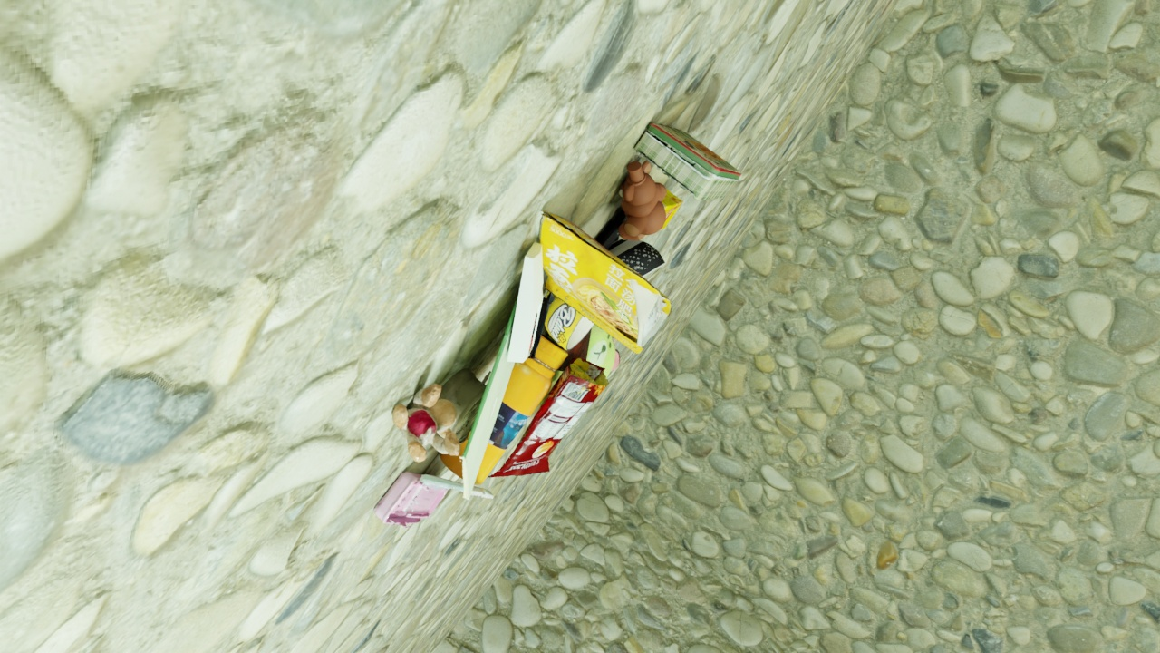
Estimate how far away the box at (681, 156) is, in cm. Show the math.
Edges: (646, 126), (728, 190)
Physical span across the line of sight ~ 14.4 cm
Span in the image = sqrt((728 - 646)**2 + (190 - 126)**2) = 104 px
Focal length ~ 830 px
Distance = focal length * physical span / span in the image = 830 * 14.4 / 104 = 114.9 cm
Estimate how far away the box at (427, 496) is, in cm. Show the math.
Edges: (382, 521), (480, 488)
Physical span across the line of sight ~ 14.9 cm
Span in the image = sqrt((480 - 382)**2 + (521 - 488)**2) = 103 px
Distance = focal length * physical span / span in the image = 830 * 14.9 / 103 = 120.1 cm
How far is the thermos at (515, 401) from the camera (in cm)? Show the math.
Edges: (563, 348), (457, 476)
Physical span across the line of sight ~ 24.3 cm
Span in the image = sqrt((563 - 457)**2 + (476 - 348)**2) = 166 px
Distance = focal length * physical span / span in the image = 830 * 24.3 / 166 = 121.5 cm
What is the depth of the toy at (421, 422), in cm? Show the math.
Edges: (422, 388), (455, 455)
Physical span across the line of sight ~ 8.5 cm
Span in the image = sqrt((455 - 422)**2 + (455 - 388)**2) = 75 px
Distance = focal length * physical span / span in the image = 830 * 8.5 / 75 = 94.1 cm
